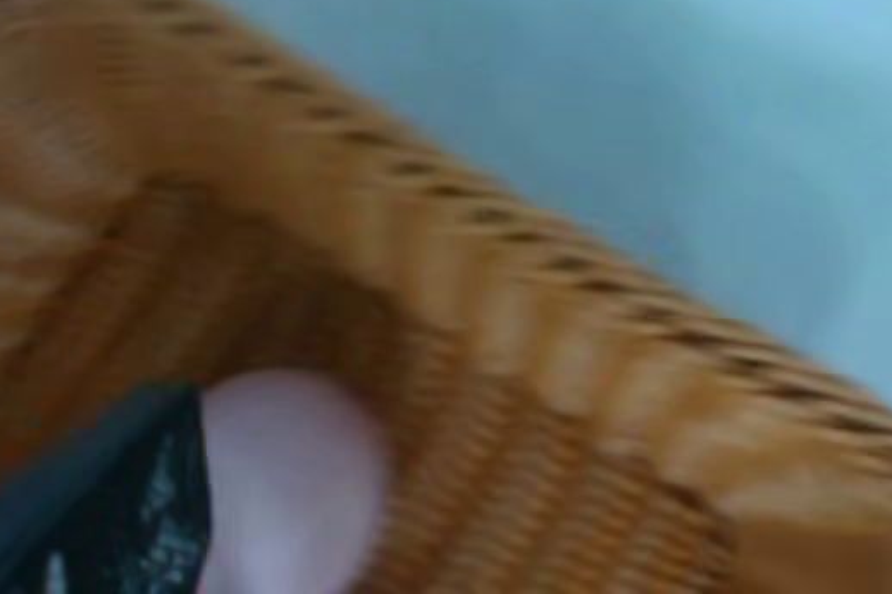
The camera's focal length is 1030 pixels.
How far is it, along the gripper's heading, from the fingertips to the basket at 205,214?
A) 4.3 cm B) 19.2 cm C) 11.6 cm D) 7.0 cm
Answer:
B
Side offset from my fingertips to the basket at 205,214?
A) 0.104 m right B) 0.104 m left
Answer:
B
